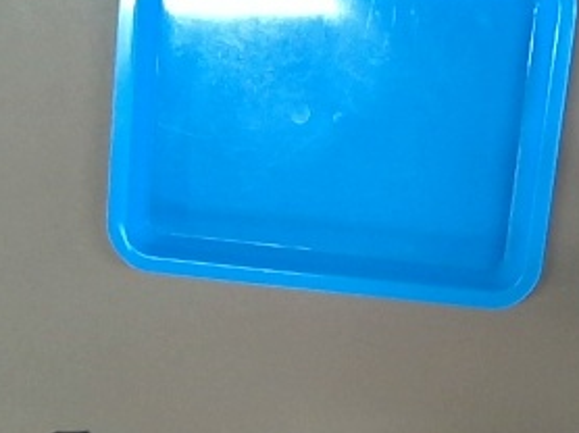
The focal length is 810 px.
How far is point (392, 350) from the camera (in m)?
0.66
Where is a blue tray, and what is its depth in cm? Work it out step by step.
Pixel: (336, 121)
Edges: (115, 91), (558, 137)
Size in the image = sqrt((558 - 115)^2 + (137 - 91)^2) = 445 px
Actual size: about 33.3 cm
Distance from the camera = focal length * actual size / size in the image = 810 * 33.3 / 445 = 60.6 cm
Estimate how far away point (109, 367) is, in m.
0.66
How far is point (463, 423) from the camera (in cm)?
66.4
